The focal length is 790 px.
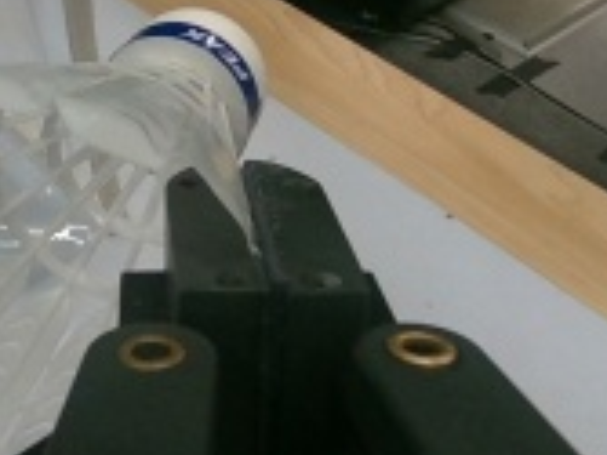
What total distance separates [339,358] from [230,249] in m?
0.019

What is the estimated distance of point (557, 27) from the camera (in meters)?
1.874

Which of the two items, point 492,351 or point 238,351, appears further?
point 492,351

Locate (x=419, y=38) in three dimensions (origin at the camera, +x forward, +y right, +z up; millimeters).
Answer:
(1761, 240, 404)

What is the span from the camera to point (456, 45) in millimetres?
1760

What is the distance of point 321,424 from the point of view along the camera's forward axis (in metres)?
0.087

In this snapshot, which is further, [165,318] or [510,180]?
[510,180]

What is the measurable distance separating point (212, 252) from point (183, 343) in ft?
0.059

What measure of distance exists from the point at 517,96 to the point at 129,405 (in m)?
1.682

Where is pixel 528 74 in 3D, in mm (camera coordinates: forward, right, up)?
(1731, 456, 315)

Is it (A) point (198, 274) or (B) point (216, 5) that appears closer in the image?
(A) point (198, 274)

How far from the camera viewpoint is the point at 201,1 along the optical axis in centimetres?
51.7

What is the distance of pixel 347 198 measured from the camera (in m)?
0.379

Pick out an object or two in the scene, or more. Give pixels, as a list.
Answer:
- shuttlecock [12,231]

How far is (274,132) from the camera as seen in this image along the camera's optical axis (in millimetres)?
404

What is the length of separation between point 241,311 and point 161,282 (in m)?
0.013

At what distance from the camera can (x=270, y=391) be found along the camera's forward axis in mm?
87

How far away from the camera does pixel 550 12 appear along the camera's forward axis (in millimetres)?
1910
